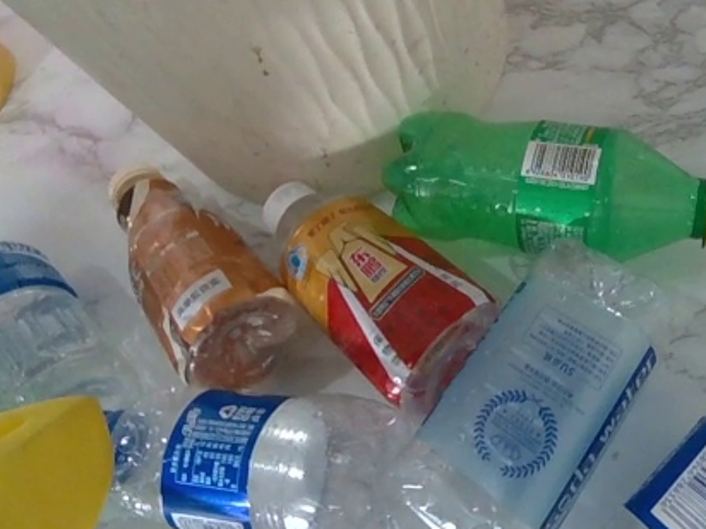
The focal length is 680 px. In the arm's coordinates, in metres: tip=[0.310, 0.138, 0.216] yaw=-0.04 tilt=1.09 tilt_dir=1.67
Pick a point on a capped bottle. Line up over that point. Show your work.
Capped bottle: pixel (557, 185)
Spot straight below the gripper: below the picture
Error right in the picture ≈ 0.011 m
Error up in the picture ≈ 0.136 m
Picture right, in the arm's axes = (cos(yaw), sin(yaw)) = (cos(-0.04), sin(-0.04)) = (0.999, -0.040)
Picture up, in the arm's axes = (-sin(yaw), cos(yaw)) = (0.040, 0.999)
Move = error right × picture right + error up × picture up = 0.011 × (0.999, -0.040) + 0.136 × (0.040, 0.999) = (0.016, 0.135) m
New position = tip + move = (0.310, 0.138) + (0.016, 0.135) = (0.326, 0.273) m
Distance to move = √(0.016² + 0.135²) = 0.136 m
Lined up before the move (within 0.02 m)? 0.136 ≥ 0.02, so no
